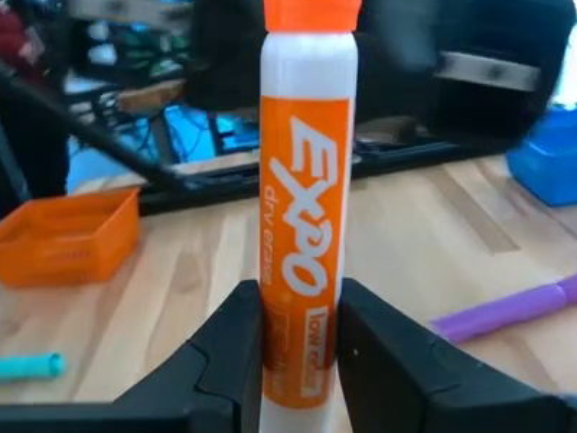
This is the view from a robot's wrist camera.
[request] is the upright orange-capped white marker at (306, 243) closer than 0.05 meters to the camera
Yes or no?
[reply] no
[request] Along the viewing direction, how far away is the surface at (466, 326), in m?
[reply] 0.306 meters
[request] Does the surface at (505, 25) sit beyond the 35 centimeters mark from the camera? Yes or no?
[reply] no
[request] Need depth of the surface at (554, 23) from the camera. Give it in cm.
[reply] 16.9 centimeters
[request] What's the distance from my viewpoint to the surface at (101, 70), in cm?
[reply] 18.1 centimeters
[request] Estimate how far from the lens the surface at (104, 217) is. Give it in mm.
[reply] 537 millimeters
